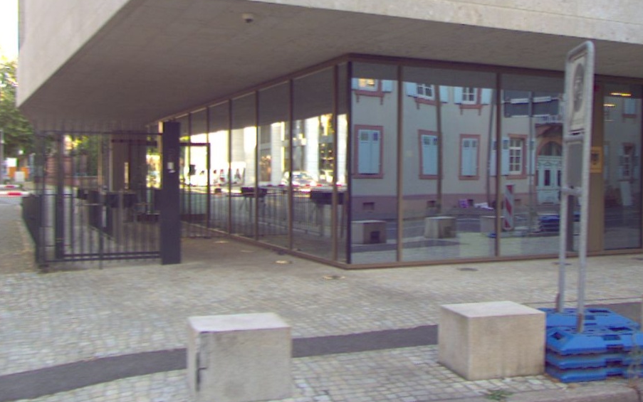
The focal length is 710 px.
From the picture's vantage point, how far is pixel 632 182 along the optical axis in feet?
108

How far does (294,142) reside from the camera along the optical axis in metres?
11.6

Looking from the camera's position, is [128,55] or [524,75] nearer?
[128,55]

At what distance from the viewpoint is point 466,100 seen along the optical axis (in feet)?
97.2

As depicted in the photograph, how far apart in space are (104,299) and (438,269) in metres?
4.52

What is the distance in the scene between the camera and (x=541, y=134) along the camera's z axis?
32290 mm

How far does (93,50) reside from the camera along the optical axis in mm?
9854

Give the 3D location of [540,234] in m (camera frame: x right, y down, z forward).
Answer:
(5.13, 0.75, 16.72)

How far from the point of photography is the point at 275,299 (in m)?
7.85

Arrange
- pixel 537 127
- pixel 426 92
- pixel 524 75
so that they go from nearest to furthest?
pixel 524 75, pixel 426 92, pixel 537 127

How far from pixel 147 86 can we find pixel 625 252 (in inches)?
367

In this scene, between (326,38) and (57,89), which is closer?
(326,38)

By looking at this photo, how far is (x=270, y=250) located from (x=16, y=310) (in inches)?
208

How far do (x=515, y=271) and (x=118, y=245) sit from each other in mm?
7170

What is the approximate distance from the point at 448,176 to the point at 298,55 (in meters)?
19.9

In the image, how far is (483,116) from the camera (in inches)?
1185

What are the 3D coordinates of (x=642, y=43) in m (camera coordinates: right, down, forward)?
(4.22, -2.01, 9.35)

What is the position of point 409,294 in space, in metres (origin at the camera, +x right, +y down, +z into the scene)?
(1.00, 1.02, 8.09)

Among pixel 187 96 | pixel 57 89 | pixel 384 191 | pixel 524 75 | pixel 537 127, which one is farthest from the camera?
pixel 537 127

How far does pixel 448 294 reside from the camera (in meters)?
8.20

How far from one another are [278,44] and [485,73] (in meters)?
4.45

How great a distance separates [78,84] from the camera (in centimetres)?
1372

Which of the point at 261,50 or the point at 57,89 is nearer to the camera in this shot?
the point at 261,50
